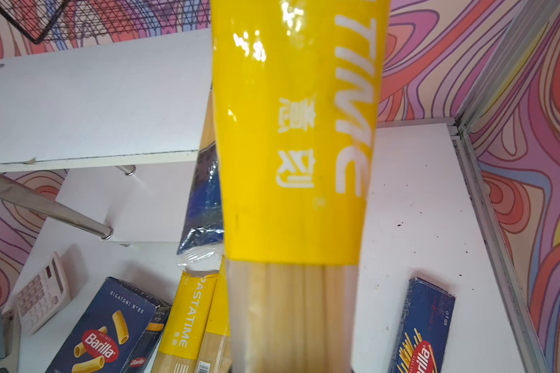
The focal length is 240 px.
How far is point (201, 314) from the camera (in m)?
0.490
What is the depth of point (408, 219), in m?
0.528
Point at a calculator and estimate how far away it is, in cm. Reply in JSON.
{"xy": [42, 294], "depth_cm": 56.5}
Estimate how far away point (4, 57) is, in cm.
56.9
